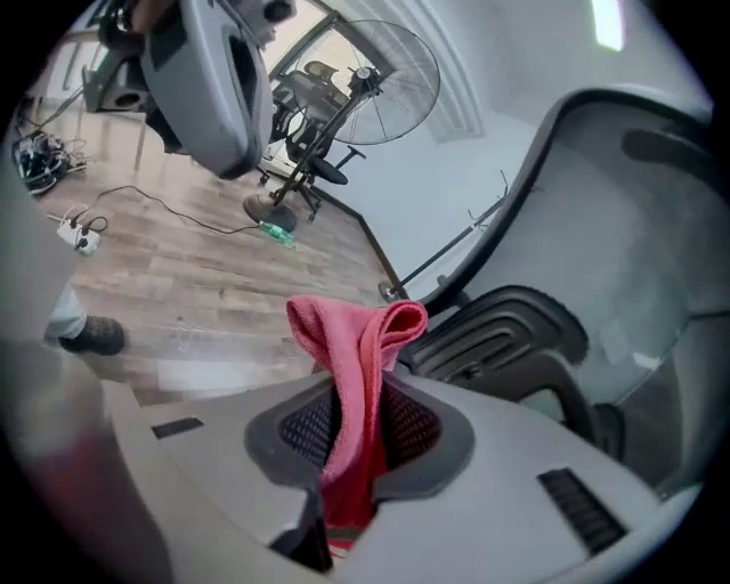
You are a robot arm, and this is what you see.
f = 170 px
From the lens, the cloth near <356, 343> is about 0.10 m away.
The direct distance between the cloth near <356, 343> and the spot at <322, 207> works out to 2.12 m.
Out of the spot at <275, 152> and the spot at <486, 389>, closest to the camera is the spot at <486, 389>.
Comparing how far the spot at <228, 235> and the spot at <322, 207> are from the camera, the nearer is the spot at <228, 235>.
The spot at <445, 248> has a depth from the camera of 1.39 m.
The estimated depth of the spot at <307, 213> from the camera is 1.52 m.
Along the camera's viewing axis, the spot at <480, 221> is 1.22 m out.
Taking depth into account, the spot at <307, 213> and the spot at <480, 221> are 1.56 m apart.
